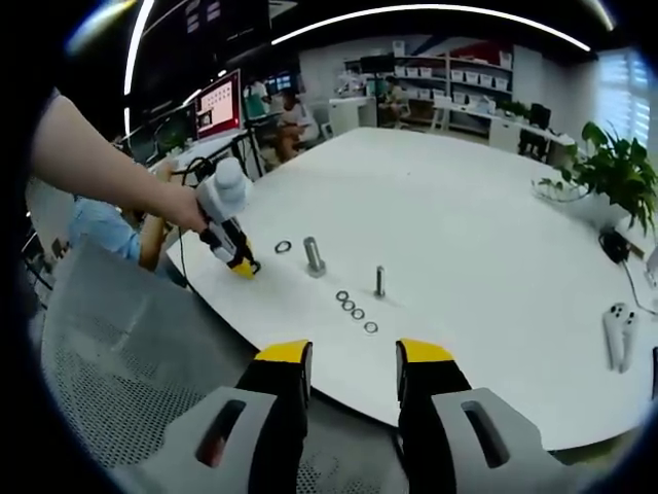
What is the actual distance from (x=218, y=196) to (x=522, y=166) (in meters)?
1.06

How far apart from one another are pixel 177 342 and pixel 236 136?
646mm

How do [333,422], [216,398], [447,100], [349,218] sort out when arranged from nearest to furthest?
1. [216,398]
2. [333,422]
3. [349,218]
4. [447,100]

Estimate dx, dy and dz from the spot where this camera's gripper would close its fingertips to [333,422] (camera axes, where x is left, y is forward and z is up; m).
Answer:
(0.025, 0.059, -0.146)

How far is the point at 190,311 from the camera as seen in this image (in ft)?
1.02

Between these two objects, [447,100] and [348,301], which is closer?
[348,301]

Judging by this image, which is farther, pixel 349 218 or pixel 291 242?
pixel 349 218

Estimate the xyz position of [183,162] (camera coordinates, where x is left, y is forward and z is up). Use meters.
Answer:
(0.570, 0.567, 0.294)

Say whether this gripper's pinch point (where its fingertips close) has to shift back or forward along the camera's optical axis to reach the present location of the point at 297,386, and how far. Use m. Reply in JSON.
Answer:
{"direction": "back", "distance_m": 0.059}

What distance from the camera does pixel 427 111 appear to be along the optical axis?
4088 mm

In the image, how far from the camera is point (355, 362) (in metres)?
0.24

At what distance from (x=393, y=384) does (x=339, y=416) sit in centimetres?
7.4

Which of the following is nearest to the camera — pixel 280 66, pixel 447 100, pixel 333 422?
pixel 333 422

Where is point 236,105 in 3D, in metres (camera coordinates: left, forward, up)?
(0.378, 0.574, 0.489)

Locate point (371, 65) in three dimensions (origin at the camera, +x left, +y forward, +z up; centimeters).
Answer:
(-47.0, 286.3, 320.3)

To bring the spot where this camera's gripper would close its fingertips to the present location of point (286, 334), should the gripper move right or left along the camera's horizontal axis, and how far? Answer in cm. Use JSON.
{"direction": "left", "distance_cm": 9.4}

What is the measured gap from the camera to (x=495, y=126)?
1.93m

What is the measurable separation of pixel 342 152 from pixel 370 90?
11.938 feet

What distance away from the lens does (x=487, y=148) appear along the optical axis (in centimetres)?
80.8

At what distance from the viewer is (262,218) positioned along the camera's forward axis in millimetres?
511

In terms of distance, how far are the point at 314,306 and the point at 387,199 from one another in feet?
1.05

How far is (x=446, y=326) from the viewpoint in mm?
258

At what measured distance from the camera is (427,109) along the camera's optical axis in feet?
13.35

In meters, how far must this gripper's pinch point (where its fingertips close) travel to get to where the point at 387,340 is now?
0.15

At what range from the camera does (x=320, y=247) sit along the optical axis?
406 millimetres

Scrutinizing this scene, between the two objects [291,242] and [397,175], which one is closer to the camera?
[291,242]

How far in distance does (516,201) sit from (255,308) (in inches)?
26.89
